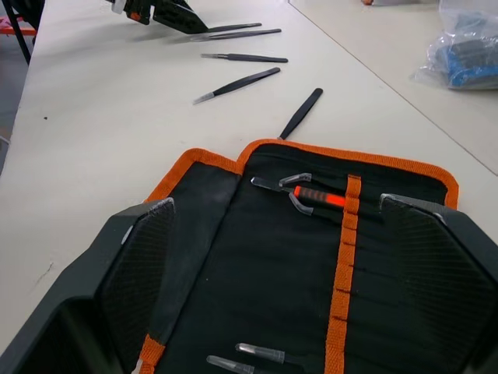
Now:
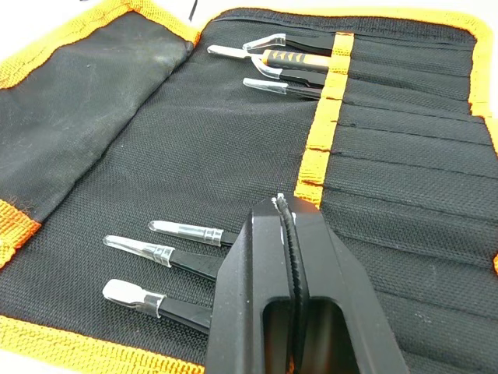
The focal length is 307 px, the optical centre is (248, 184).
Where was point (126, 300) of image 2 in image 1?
out of view
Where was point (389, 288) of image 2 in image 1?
out of view
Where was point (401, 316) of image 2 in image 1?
out of view
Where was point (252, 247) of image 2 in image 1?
out of view
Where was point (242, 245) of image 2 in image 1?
out of view
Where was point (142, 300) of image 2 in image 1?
out of view
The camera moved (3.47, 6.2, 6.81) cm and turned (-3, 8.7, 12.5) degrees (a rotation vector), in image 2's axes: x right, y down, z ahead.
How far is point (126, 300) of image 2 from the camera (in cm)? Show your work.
Same point in image 1: out of view, so can't triangulate
Depth ≈ 10.2 cm
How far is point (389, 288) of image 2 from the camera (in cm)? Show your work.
Same point in image 1: out of view, so can't triangulate
Depth ≈ 9.7 cm
